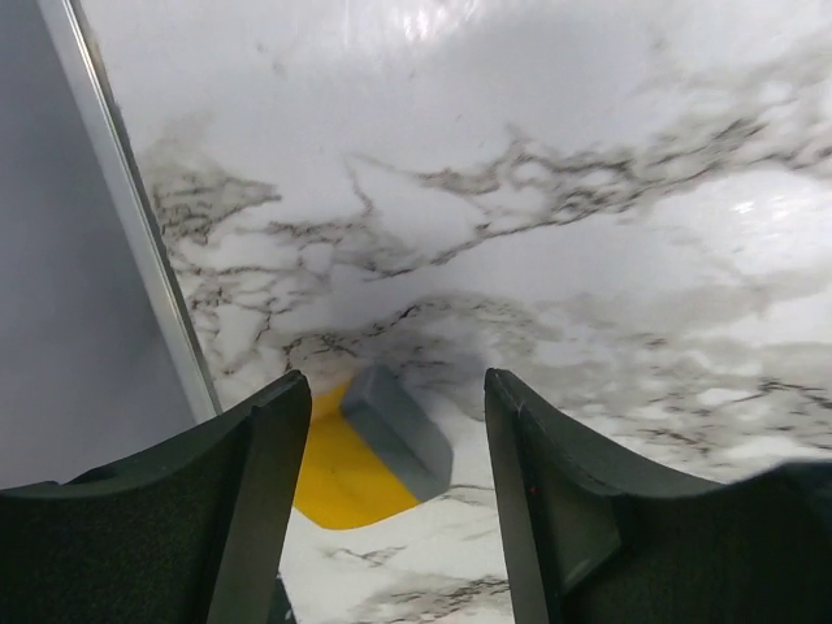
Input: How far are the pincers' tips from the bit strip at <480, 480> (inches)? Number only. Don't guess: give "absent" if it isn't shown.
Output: absent
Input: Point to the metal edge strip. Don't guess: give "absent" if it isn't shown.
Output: <144, 248>
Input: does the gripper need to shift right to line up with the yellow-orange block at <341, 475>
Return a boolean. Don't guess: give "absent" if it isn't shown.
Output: False
